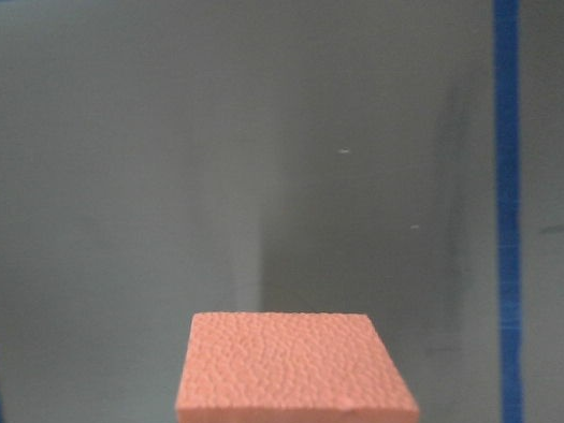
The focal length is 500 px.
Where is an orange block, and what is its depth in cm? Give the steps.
Location: (298, 412)
Opposite edges: (177, 413), (418, 413)
Size in the image = 418 - 177 = 241 px
Physical size ≈ 5.7 cm
Distance from the camera = focal length * physical size / size in the image = 500 * 5.7 / 241 = 11.8 cm
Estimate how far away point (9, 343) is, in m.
0.233
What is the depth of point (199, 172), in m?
0.216
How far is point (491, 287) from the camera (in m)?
0.221
